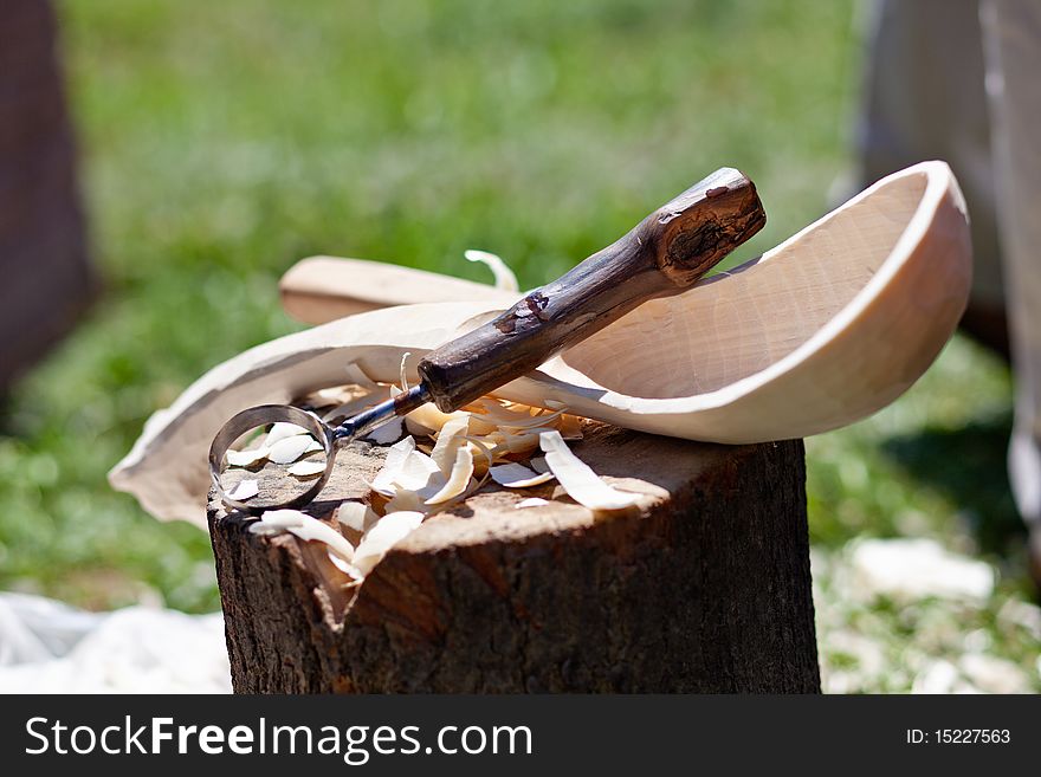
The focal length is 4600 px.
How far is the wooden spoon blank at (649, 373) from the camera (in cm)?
165.7
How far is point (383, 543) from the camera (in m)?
1.604
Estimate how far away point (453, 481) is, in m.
1.626
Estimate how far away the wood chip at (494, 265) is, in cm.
175.2
